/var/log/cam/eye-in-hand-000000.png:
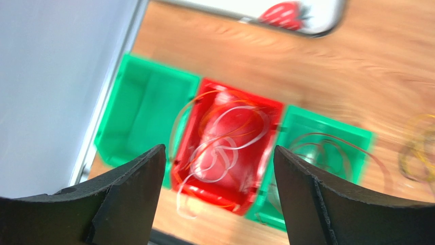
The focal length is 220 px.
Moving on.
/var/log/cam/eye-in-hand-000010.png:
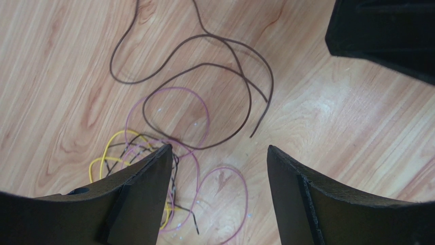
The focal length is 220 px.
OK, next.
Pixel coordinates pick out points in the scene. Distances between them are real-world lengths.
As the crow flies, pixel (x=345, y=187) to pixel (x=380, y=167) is 147 mm.
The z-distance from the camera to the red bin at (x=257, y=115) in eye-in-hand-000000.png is 370 mm.
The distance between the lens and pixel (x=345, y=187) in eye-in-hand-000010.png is 84 mm.
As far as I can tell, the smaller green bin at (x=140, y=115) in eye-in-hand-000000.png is 391 mm from the camera.
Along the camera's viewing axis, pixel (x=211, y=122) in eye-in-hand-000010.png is 217 mm out.
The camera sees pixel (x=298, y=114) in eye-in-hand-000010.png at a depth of 202 mm.
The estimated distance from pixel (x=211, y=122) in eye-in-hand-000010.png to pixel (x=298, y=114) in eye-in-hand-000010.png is 82 mm.
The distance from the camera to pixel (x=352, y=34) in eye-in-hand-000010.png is 102 mm.
